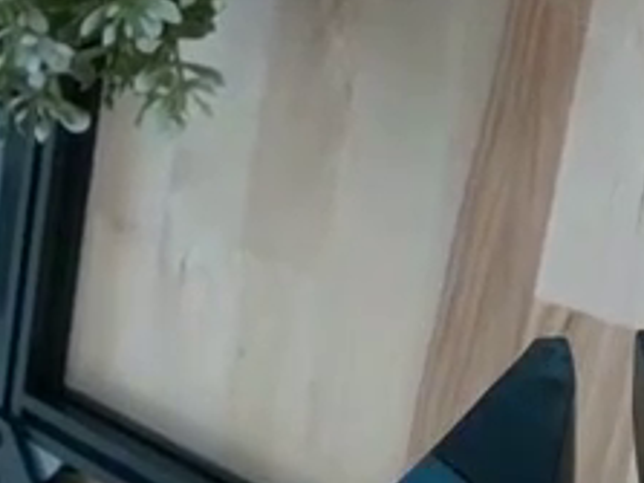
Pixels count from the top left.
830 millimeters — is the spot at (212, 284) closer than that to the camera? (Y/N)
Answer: Y
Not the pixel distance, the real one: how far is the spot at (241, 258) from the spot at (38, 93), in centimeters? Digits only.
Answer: 16.5
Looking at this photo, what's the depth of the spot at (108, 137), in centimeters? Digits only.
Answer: 43.4
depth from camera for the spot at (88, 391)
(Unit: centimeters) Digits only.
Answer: 45.0
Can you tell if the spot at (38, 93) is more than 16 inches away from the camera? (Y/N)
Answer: N
